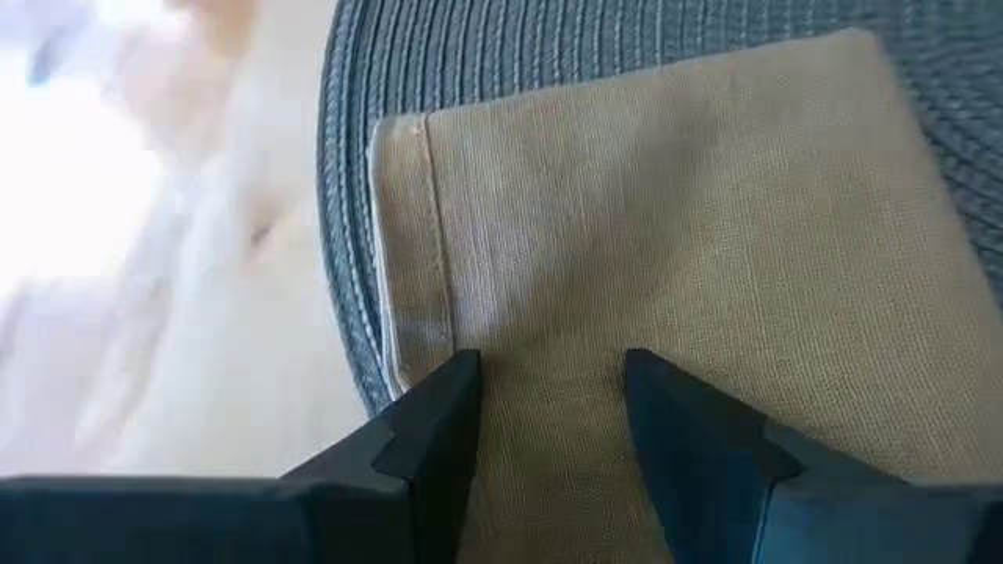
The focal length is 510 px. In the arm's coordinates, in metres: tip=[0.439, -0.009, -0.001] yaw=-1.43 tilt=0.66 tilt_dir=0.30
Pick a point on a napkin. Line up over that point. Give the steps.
Napkin: at (674, 204)
Spot straight below the gripper: (552, 375)
Offset right in the picture ≈ 0.028 m
Offset up in the picture ≈ 0.036 m
Picture right, in the arm's axes = (cos(yaw), sin(yaw)) = (cos(-1.43), sin(-1.43)) = (0.140, -0.990)
Picture up, in the arm's axes = (-sin(yaw), cos(yaw)) = (0.990, 0.140)
Move = offset right × picture right + offset up × picture up = 0.028 × (0.140, -0.990) + 0.036 × (0.990, 0.140) = (0.040, -0.023) m
New position = tip + move = (0.439, -0.009) + (0.040, -0.023) = (0.479, -0.032) m
Length of the move = √(0.040² + (-0.023)²) = 0.046 m
Lined up before the move (within 0.02 m)? 0.046 ≥ 0.02, so no
